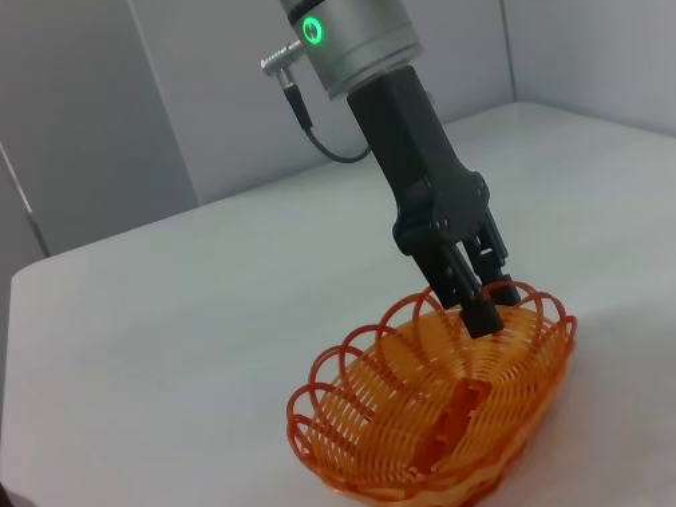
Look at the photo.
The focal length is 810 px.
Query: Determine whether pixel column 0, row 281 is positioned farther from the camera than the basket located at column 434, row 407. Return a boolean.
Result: True
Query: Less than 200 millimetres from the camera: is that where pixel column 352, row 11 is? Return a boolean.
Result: False
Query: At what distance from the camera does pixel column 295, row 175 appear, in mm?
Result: Roughly 906 millimetres.
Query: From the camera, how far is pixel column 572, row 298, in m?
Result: Approximately 0.506 metres.
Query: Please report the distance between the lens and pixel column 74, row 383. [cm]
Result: That's 57.6 centimetres.
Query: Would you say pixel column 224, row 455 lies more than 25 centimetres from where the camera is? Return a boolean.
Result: True
